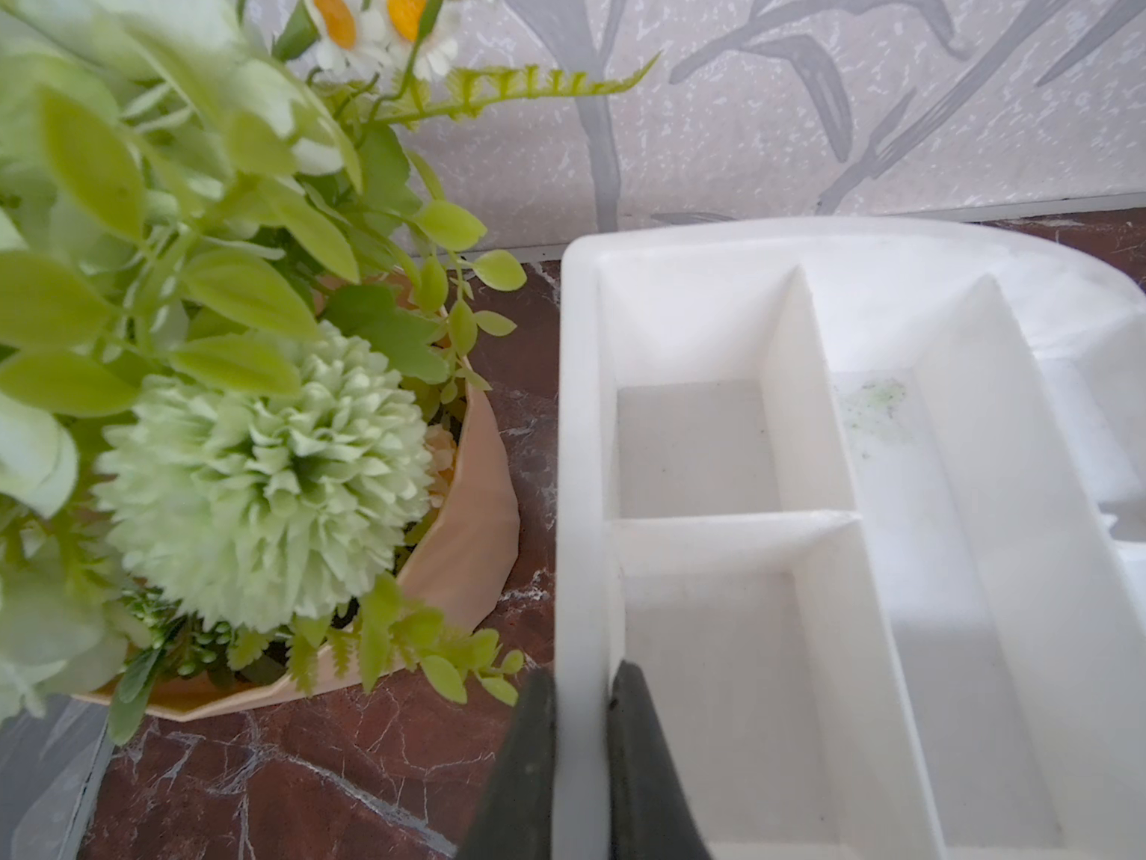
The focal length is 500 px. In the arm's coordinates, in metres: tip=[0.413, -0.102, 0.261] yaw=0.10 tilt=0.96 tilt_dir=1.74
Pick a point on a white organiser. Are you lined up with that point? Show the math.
White organiser: at (930, 550)
Where the gripper would land, going straight down: (587, 693)
Error right in the picture ≈ 0.096 m
Error up in the picture ≈ 0.034 m
Picture right, in the arm's axes = (cos(yaw), sin(yaw)) = (cos(0.10), sin(0.10)) = (0.995, 0.100)
Picture up, in the arm's axes = (-sin(yaw), cos(yaw)) = (-0.100, 0.995)
Move = error right × picture right + error up × picture up = 0.096 × (0.995, 0.100) + 0.034 × (-0.100, 0.995) = (0.092, 0.043) m
New position = tip + move = (0.413, -0.102) + (0.092, 0.043) = (0.505, -0.059) m
Length of the move = √(0.092² + 0.043²) = 0.102 m
Lined up (within 0.02 m)? 0.102 ≥ 0.02, so no
